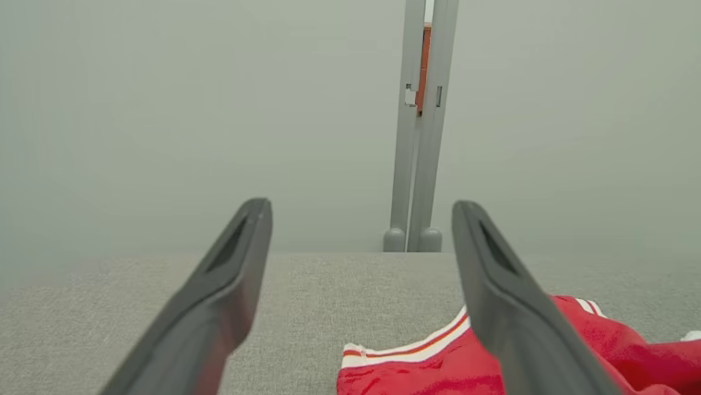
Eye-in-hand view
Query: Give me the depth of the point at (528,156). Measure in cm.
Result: ~80.1 centimeters.
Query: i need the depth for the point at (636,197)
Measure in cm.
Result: ~85.1 centimeters.
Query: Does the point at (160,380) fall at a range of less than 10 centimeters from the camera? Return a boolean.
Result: True
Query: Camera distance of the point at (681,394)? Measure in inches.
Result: ~9.6 inches.
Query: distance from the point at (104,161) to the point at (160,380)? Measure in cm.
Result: ~77.8 centimeters.
